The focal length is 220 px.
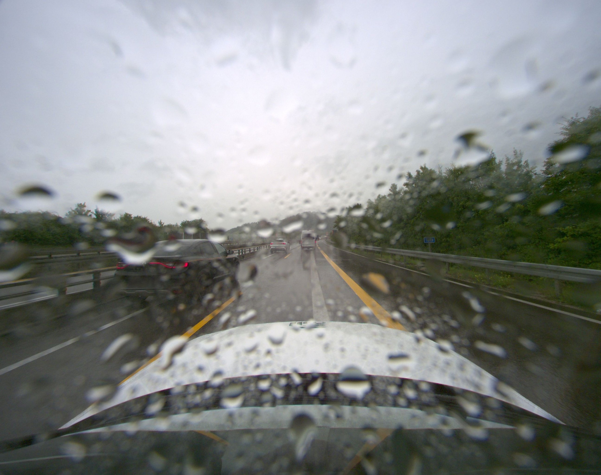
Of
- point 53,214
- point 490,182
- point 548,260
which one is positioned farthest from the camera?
point 53,214

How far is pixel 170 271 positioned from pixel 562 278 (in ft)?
28.7

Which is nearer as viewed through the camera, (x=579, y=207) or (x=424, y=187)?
(x=579, y=207)

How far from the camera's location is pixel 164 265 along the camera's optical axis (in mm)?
4493

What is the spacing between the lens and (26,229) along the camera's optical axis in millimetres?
29923

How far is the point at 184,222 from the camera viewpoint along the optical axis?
3020 inches

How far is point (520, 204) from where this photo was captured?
10.3 meters

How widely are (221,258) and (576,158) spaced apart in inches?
514

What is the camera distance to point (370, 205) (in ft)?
107

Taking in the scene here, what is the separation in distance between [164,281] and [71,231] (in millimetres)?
46071

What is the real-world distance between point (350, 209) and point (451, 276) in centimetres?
5210

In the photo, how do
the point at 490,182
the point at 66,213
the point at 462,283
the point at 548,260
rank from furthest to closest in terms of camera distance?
the point at 66,213 > the point at 490,182 > the point at 548,260 > the point at 462,283

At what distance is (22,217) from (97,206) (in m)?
12.6

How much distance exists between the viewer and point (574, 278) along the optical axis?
5.07 metres

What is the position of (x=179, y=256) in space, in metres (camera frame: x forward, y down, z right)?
(4.83, 0.43, -2.68)

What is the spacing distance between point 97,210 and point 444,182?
181 ft

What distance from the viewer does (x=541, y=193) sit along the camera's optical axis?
882 centimetres

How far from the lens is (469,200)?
13.1 m

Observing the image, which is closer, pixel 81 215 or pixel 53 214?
pixel 53 214

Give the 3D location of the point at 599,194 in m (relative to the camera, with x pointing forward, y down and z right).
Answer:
(7.31, -1.33, 9.58)

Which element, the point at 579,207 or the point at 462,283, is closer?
the point at 462,283

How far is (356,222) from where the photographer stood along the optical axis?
1751 inches

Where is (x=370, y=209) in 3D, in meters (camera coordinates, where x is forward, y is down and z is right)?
(32.71, -3.84, 9.57)
